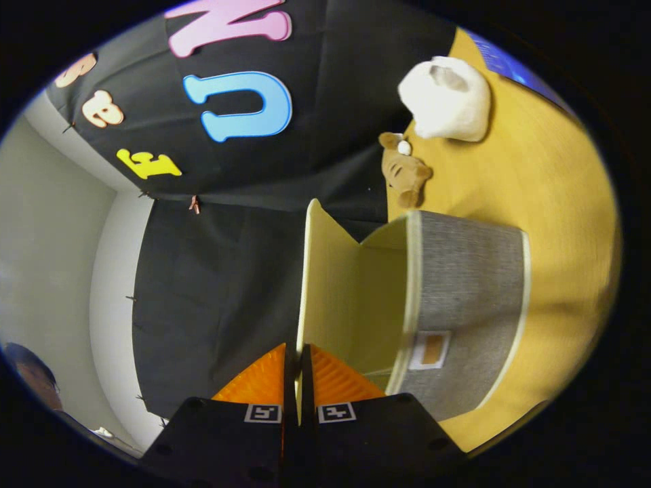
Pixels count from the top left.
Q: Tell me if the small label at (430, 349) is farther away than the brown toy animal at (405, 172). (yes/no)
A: No
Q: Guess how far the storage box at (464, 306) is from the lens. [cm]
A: The storage box at (464, 306) sits about 15.3 cm away.
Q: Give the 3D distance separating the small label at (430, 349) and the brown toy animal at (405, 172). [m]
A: I get 0.426 m.
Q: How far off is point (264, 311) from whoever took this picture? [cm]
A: Roughly 97.9 cm.
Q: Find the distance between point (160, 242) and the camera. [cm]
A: It's roughly 108.6 cm from the lens.
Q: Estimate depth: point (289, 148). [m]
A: About 0.732 m.
